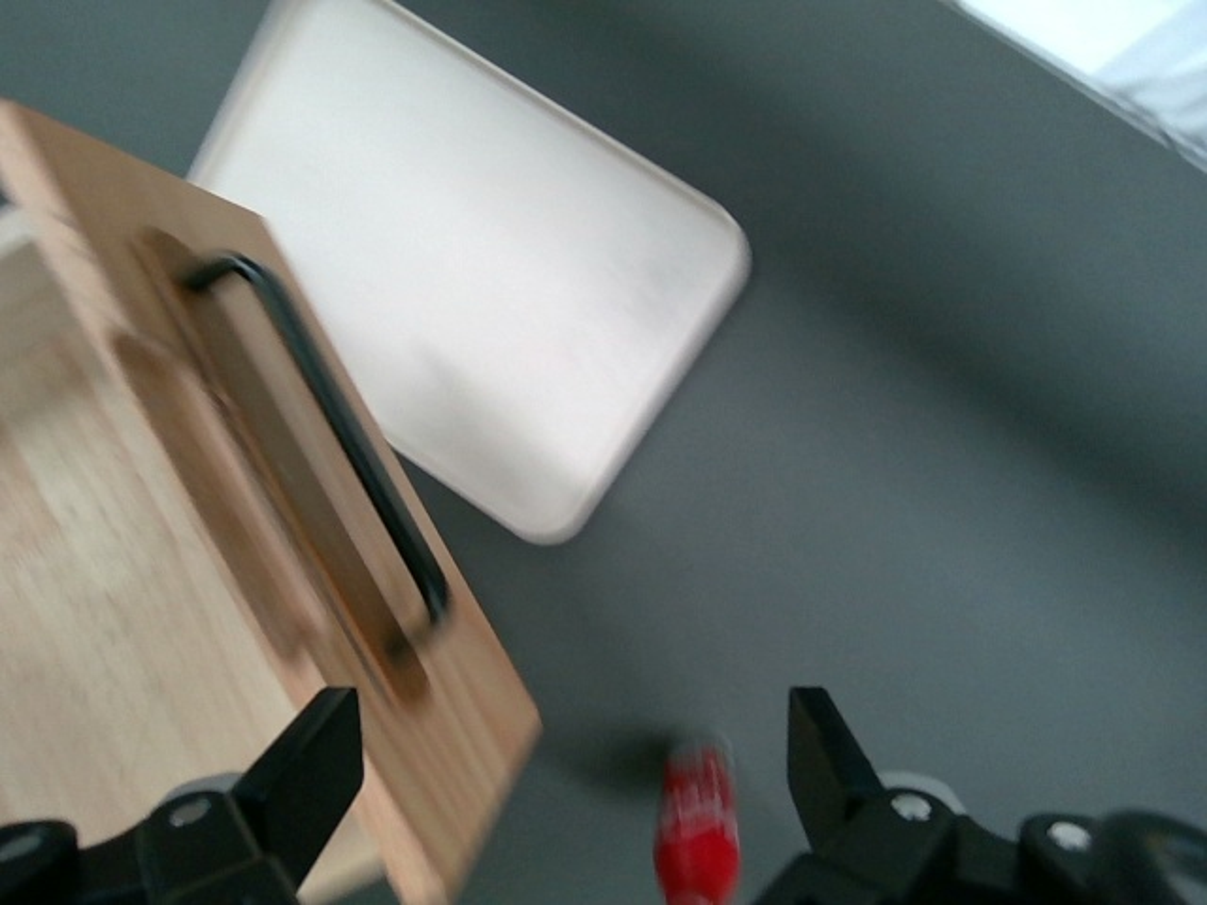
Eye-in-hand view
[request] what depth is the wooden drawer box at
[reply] ~31.0 centimetres
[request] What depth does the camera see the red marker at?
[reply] ~42.5 centimetres
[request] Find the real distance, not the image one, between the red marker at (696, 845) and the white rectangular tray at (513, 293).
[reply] ~38.2 centimetres
